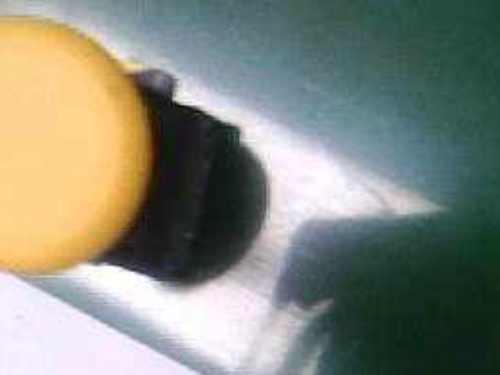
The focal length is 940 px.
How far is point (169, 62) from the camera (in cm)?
21.2
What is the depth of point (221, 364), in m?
0.214
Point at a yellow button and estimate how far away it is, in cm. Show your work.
Position in the image: (27, 134)
Opposite edges: (25, 18), (25, 272)
Apparent span = 272 - 18 = 254 px
Physical span: about 3.0 cm
Depth = focal length * physical span / apparent span = 940 * 3.0 / 254 = 11.1 cm
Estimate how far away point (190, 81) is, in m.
0.212
